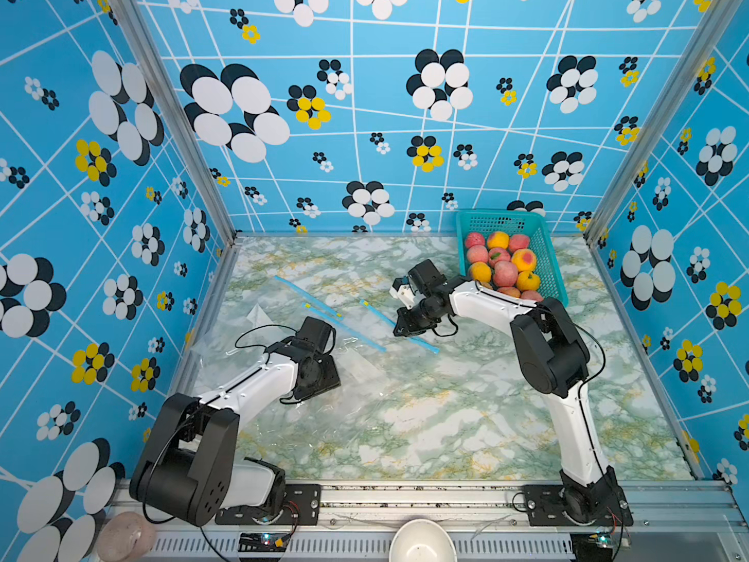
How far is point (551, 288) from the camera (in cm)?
99.8
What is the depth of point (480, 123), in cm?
98.5
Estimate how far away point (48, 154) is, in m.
0.611
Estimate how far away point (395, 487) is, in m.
0.789
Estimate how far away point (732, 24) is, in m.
0.762
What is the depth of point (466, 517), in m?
0.745
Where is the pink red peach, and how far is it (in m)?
(505, 273), 1.048 m
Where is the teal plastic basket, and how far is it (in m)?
(550, 269), 1.022 m
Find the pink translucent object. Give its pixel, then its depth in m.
(125, 536), 0.713 m
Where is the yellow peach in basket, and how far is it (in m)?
(499, 239), 1.142 m
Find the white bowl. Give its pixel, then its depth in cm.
(419, 540), 69.1 cm
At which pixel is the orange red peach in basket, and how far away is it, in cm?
(524, 259), 108.1 cm
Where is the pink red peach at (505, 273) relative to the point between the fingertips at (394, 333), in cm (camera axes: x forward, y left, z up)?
6.2, -30.9, 15.6
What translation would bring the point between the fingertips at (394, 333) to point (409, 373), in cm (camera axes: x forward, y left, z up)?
-5.7, -3.5, -9.0
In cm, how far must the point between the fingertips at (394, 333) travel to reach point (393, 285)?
12.8
